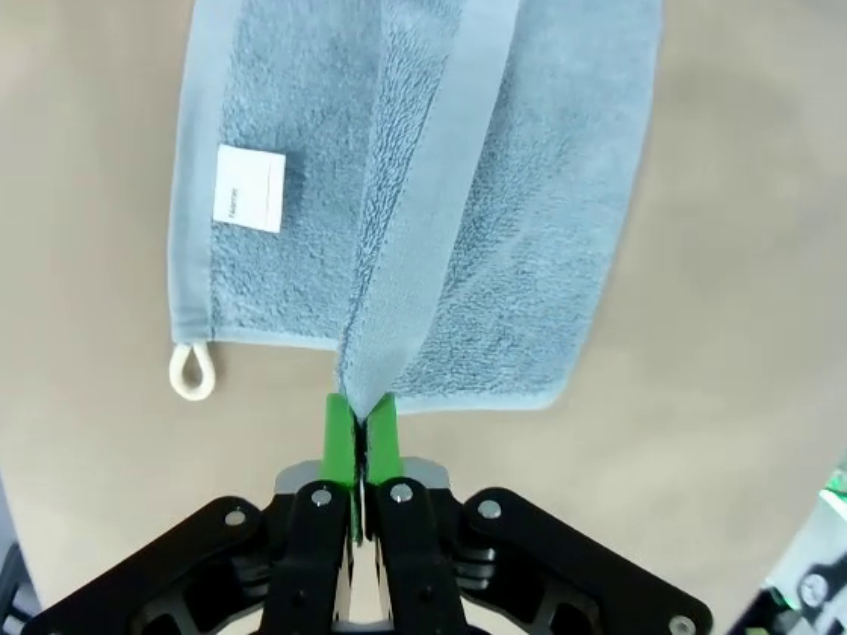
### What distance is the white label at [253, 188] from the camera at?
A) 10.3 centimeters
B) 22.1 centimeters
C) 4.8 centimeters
B)

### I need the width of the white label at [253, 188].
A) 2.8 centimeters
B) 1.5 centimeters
A)

